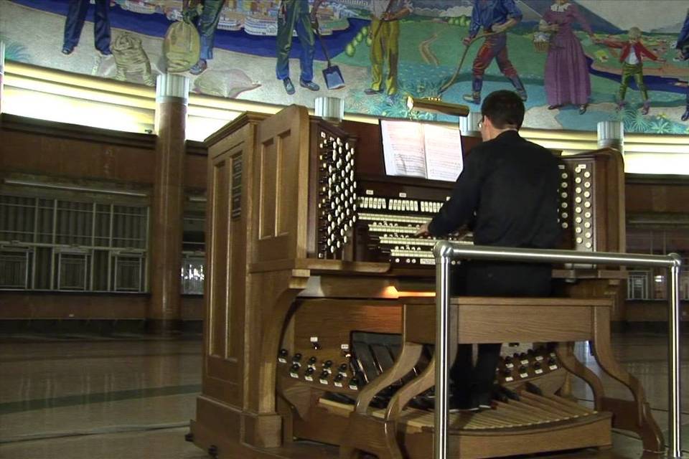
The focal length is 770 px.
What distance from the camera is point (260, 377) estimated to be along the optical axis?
11.3ft

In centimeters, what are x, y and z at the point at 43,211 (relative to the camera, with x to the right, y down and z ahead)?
(-584, -34, 1485)

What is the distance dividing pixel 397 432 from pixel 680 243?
18.8m

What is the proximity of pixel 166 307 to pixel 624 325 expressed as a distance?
11298 mm

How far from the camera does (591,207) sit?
4086mm

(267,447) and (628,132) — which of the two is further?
(628,132)

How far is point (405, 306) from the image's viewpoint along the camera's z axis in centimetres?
286

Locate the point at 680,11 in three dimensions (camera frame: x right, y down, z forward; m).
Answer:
(9.17, -5.97, 20.91)

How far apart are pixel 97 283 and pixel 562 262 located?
47.1ft

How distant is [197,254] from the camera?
54.9 feet

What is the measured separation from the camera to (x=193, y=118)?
17250 mm

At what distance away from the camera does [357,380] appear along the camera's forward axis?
143 inches

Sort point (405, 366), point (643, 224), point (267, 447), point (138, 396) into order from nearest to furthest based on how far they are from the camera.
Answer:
point (405, 366) → point (267, 447) → point (138, 396) → point (643, 224)

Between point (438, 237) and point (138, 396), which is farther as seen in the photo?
point (138, 396)

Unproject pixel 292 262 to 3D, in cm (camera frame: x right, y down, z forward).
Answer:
(-21, 13, 314)

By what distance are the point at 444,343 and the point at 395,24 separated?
707 inches

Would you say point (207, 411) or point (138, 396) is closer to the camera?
point (207, 411)

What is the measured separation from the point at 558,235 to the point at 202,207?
1396 centimetres

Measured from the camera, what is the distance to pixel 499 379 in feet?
13.3

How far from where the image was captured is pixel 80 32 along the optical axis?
15.8 m

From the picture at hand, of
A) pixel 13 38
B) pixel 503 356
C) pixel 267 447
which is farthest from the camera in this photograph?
pixel 13 38

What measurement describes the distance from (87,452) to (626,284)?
1734 centimetres

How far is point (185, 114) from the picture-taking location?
1602cm
